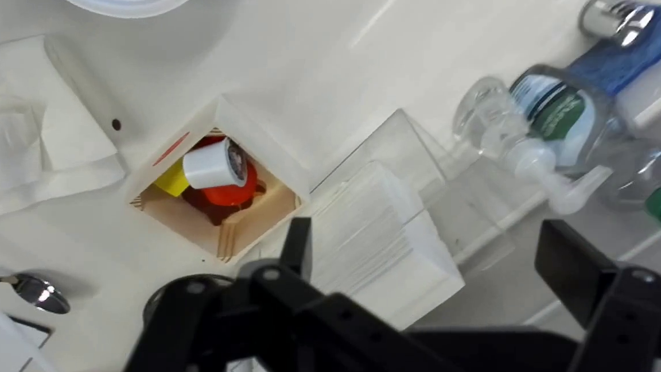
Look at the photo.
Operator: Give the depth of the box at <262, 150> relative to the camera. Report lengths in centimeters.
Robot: 43 centimeters
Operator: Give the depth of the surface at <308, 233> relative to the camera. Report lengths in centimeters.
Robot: 14 centimeters
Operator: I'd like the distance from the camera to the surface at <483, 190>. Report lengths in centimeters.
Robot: 55 centimeters
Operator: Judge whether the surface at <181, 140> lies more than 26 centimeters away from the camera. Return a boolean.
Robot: True
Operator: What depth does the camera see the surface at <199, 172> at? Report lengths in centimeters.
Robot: 39 centimeters
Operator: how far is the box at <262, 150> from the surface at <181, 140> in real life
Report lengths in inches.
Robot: 3 inches
